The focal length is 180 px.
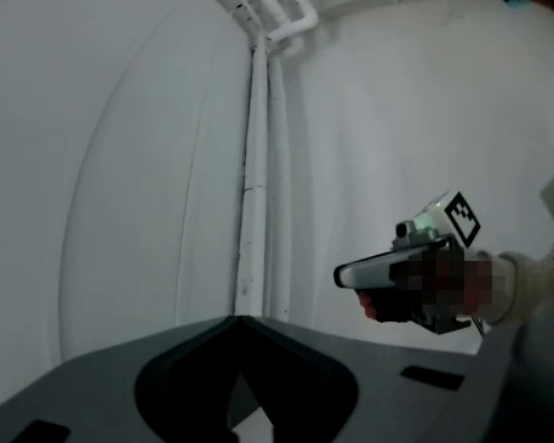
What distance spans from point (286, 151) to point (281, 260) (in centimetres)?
57.6

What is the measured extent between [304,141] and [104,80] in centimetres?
115.6

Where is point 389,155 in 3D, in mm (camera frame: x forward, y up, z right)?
(997, 376, 662)

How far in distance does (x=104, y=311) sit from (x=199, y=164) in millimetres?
448

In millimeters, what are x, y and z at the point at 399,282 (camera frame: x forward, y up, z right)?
(175, -60, 130)

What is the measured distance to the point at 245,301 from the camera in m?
0.595

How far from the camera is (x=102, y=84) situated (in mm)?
235

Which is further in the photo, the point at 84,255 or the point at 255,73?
the point at 255,73

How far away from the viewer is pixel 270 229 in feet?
2.690

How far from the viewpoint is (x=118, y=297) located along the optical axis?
258 millimetres

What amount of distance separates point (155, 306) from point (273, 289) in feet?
1.692

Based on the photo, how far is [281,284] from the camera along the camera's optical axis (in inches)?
30.78

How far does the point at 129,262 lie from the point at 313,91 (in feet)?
5.280

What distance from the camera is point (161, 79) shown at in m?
0.380

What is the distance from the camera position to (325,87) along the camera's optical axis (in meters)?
1.263

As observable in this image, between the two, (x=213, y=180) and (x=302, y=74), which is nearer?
(x=213, y=180)

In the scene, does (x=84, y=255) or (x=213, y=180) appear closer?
(x=84, y=255)

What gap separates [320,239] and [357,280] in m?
0.863

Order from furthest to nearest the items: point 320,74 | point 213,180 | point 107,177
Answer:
point 320,74 > point 213,180 > point 107,177

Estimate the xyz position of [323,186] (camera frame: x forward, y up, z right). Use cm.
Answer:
(110.8, 21.1, 27.9)

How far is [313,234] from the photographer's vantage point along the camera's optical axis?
106.3 cm

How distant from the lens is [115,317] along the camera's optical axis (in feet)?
0.807

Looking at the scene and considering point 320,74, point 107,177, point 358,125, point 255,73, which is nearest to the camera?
point 107,177
